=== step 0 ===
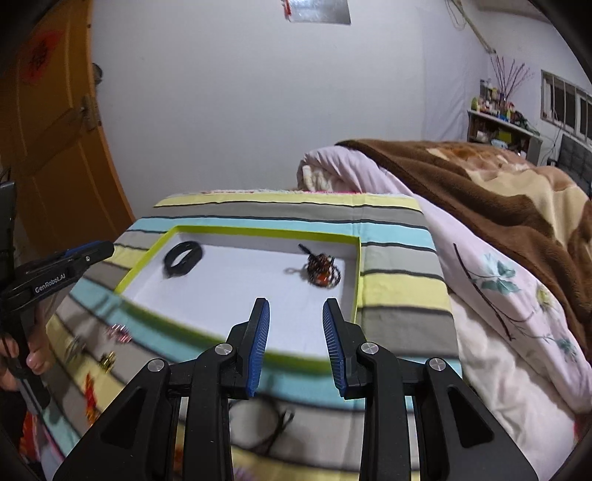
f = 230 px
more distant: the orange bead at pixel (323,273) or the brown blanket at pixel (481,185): brown blanket
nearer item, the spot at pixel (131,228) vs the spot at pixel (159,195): spot at pixel (131,228)
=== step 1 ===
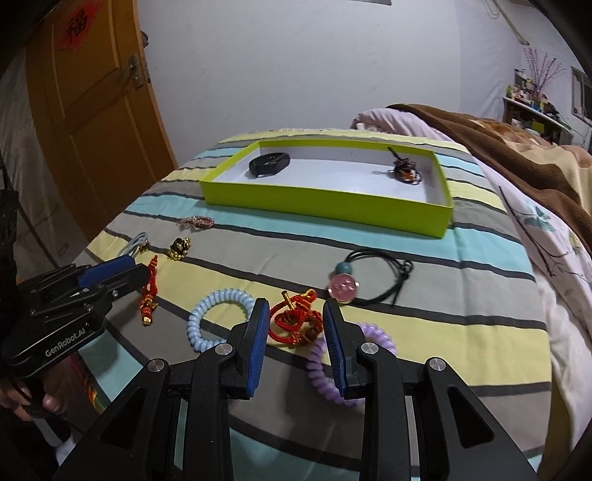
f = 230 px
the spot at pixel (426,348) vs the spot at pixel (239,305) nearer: spot at pixel (426,348)
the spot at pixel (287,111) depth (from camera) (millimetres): 1162
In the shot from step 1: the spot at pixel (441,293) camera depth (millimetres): 140
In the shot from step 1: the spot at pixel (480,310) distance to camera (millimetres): 119
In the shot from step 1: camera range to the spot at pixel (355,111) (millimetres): 1191
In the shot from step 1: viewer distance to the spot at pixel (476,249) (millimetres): 158
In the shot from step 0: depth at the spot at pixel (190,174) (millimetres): 1190
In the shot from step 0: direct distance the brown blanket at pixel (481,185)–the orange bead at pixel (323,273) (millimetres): 550
